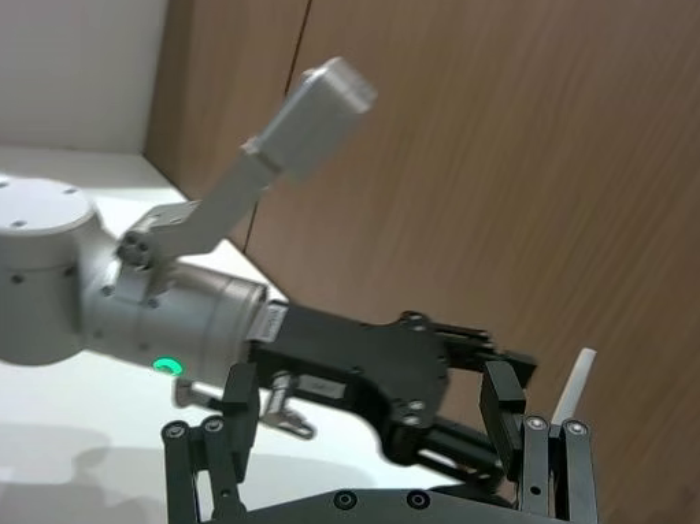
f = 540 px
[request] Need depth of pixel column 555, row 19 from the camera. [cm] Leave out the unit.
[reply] 41.2
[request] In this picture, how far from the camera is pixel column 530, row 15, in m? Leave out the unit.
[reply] 0.426
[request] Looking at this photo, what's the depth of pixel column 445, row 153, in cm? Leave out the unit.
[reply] 49.5
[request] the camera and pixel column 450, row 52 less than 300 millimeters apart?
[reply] No.
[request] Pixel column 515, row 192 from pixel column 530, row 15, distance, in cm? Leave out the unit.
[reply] 13.9
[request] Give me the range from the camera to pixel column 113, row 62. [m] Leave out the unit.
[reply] 0.866
